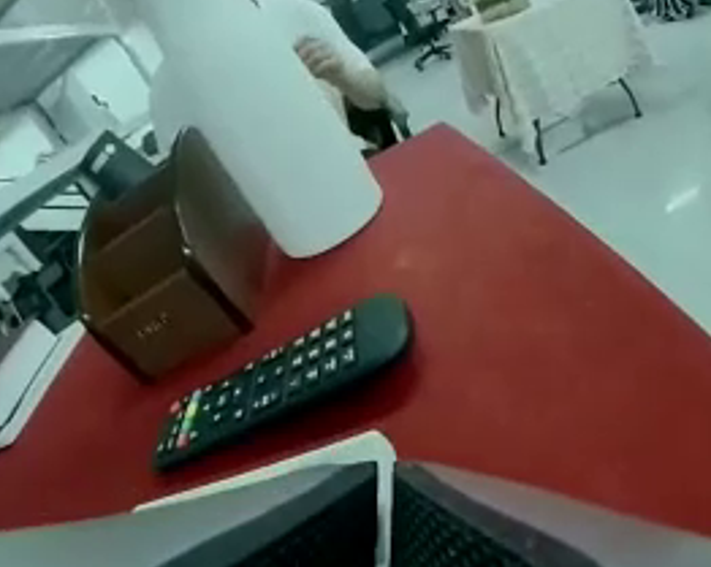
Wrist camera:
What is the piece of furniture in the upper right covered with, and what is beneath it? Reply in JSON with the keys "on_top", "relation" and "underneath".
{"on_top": "pale cloth", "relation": "on", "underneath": "table with dark legs"}

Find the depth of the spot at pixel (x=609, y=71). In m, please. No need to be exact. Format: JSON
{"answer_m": 1.41}

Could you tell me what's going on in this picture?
A gripper's view looks over a red tabletop holding a black remote control, a brown compartmented organizer and a tall white rounded object, with a person and a cloth-covered table in the room behind.

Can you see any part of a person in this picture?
Yes, part of a person, including a hand, is visible in the background.

